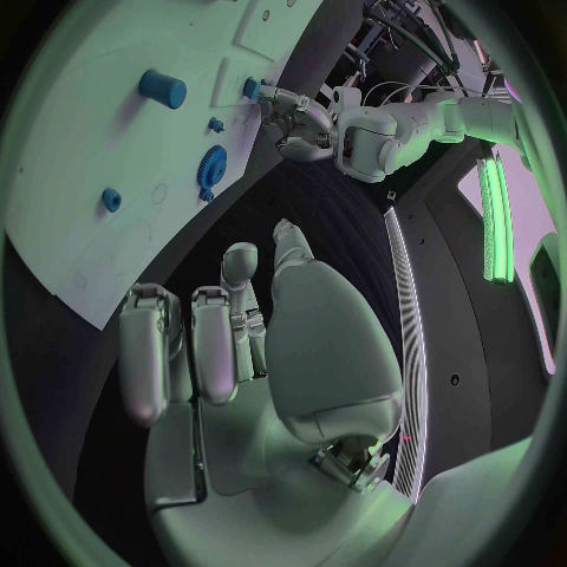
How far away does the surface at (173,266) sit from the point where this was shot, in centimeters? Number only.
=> 28.4
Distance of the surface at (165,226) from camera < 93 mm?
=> No
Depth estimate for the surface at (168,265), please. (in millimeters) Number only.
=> 262
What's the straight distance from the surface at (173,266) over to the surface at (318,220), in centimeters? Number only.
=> 106.9
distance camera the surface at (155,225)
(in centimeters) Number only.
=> 17.0
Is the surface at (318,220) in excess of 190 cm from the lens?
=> No
